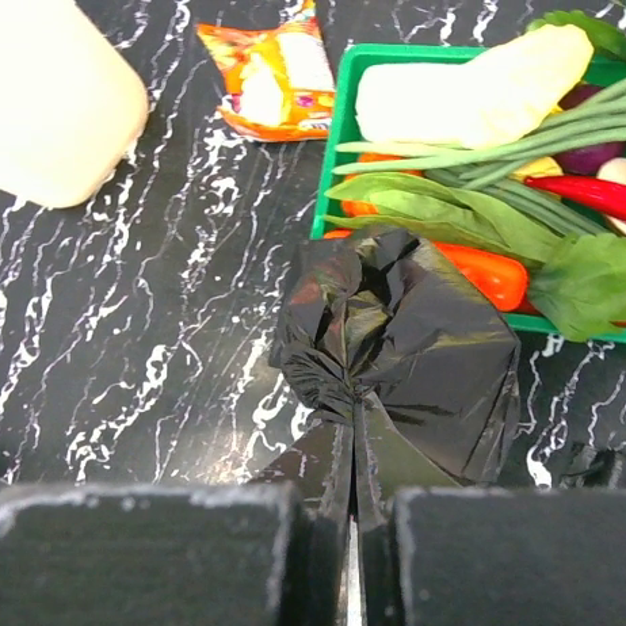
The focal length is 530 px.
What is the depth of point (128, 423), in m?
0.551
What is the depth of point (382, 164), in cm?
44.9
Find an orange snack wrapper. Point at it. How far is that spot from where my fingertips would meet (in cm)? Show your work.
Where the fingertips would meet: pixel (355, 400), depth: about 14.9 cm
Orange snack wrapper: pixel (279, 81), depth: about 51.7 cm
Forward = object depth - fingertip depth = 51.7 - 14.9 = 36.8 cm
Right of the fingertips: about -7.8 cm
Down from the fingertips: about -26.3 cm
Total distance = sqrt(forward^2 + right^2 + down^2) = sqrt(36.8^2 + (-7.8)^2 + (-26.3)^2) = 45.9 cm
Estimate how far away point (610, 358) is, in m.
0.474
